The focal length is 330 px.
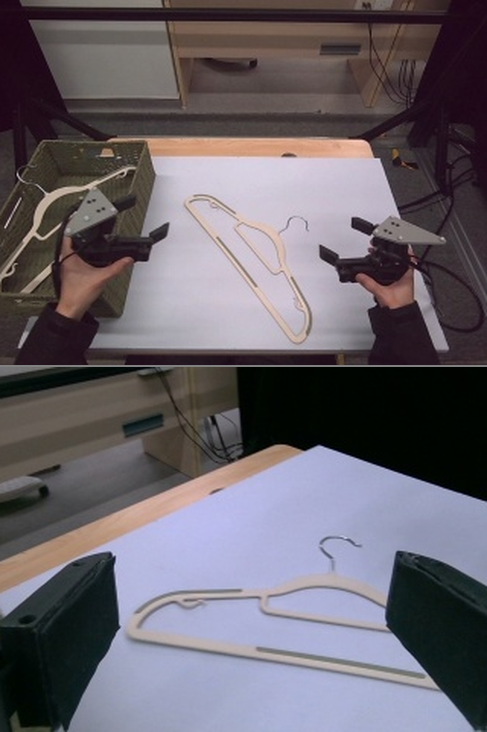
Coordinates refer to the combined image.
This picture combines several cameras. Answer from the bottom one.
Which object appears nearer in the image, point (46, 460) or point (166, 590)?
point (166, 590)

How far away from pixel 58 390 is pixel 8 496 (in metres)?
0.704

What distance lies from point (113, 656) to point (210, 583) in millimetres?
133

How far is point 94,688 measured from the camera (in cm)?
28.6

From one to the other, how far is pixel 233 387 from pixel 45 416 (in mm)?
978

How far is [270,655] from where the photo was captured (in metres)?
0.314

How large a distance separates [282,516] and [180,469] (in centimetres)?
157.1

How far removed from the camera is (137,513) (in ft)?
1.771

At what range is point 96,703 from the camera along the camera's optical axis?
275mm

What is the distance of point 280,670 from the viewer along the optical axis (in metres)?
0.305

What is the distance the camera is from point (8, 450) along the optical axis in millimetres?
1180

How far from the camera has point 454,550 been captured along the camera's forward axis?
1.436 feet

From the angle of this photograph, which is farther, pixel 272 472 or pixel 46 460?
pixel 46 460

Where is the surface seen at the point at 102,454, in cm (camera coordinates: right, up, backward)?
(-94.6, 63.9, -214.4)

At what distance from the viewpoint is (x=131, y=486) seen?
1811mm

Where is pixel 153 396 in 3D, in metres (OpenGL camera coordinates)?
(-0.420, 0.708, -1.493)

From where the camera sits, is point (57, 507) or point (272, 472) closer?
point (272, 472)
